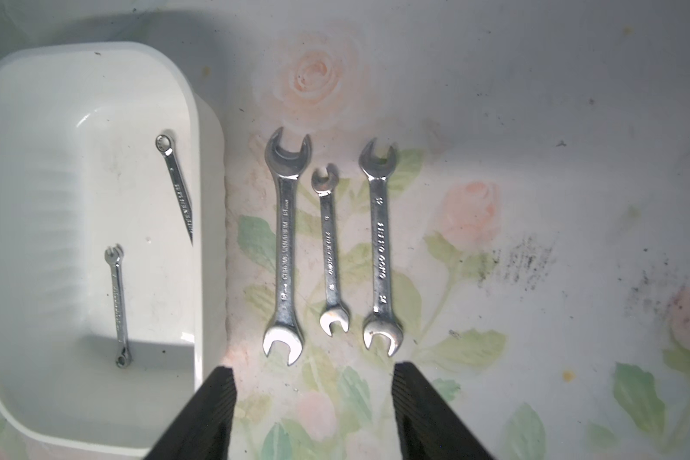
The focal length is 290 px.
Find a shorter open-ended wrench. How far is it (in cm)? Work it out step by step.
Position in the image: (115, 251)
Edges: (113, 246), (122, 367)
Span in the image = √((122 - 113)² + (367 - 246)²) = 121 px
Actual span ≈ 10.0 cm
Depth = focal length · actual span / span in the image = 290 · 10.0 / 121 = 24.0 cm
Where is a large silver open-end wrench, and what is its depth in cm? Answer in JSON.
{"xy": [378, 168], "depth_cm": 22.1}
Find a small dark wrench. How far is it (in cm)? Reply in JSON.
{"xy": [164, 144], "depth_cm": 24.8}
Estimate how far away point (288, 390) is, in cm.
24.2
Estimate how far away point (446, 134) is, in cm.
21.7
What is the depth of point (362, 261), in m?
0.230
